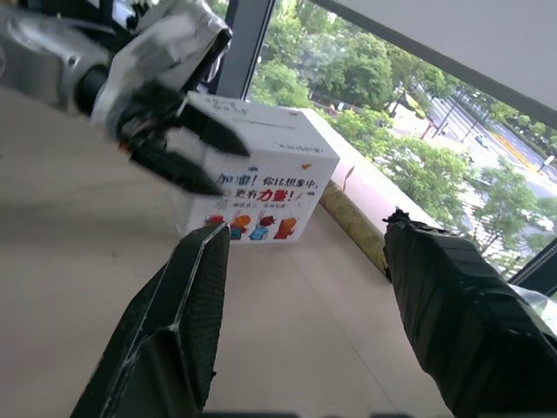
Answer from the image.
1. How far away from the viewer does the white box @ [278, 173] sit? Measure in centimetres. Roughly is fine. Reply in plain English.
Relative to the camera, the white box @ [278, 173] sits at a depth of 46 centimetres.
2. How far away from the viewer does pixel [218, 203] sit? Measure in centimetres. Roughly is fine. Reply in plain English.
Relative to the camera, pixel [218, 203] sits at a depth of 45 centimetres.
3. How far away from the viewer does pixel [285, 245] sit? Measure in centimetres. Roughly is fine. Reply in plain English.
Relative to the camera, pixel [285, 245] sits at a depth of 52 centimetres.
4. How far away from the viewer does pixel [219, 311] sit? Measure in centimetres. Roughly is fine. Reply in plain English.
Relative to the camera, pixel [219, 311] sits at a depth of 9 centimetres.
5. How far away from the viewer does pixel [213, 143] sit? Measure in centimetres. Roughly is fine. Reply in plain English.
Relative to the camera, pixel [213, 143] sits at a depth of 39 centimetres.
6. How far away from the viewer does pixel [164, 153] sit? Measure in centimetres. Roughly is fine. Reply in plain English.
Relative to the camera, pixel [164, 153] sits at a depth of 31 centimetres.
